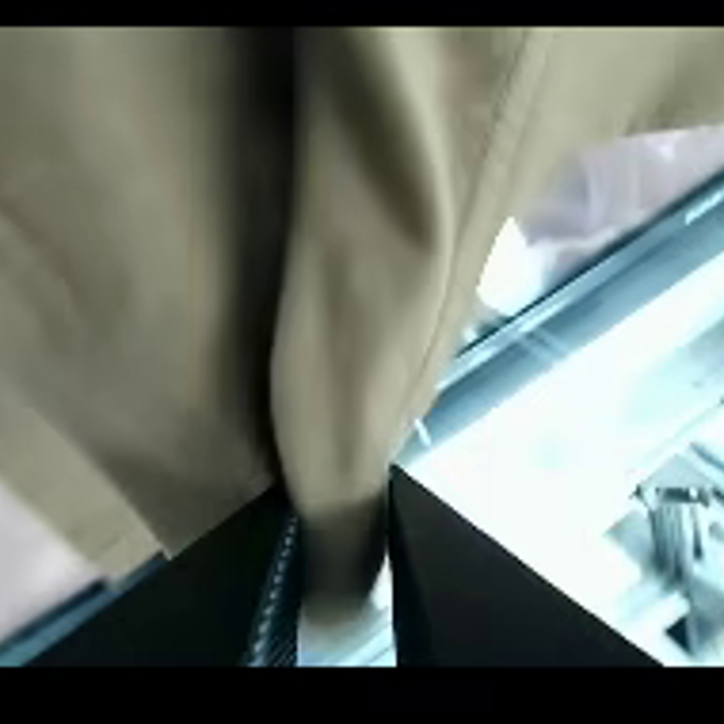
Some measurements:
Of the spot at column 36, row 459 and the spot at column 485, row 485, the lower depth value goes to the spot at column 36, row 459.
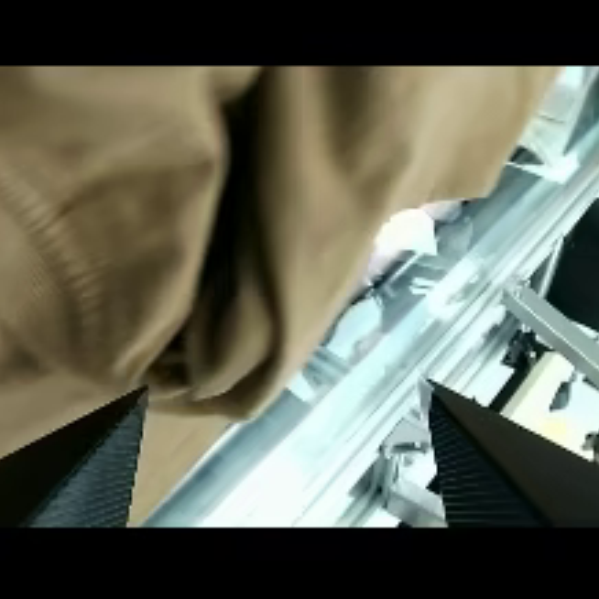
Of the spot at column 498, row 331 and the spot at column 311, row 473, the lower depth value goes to the spot at column 311, row 473.
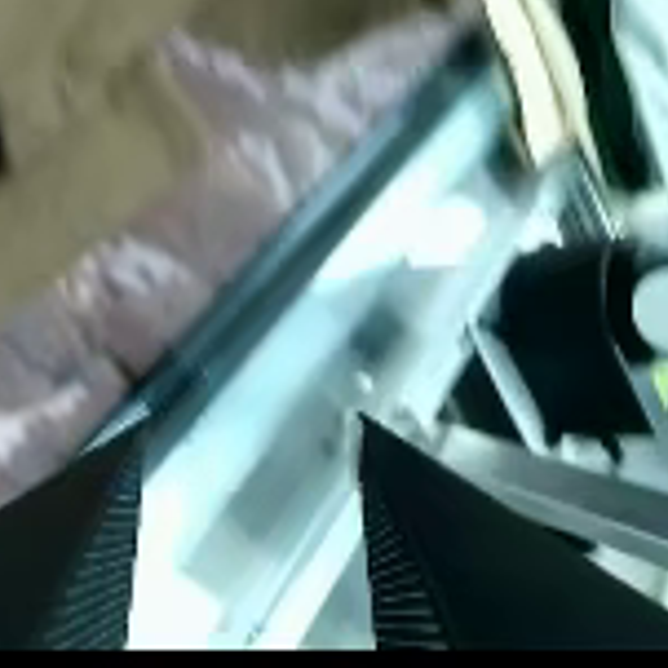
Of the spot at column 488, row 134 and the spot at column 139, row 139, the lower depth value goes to the spot at column 139, row 139.
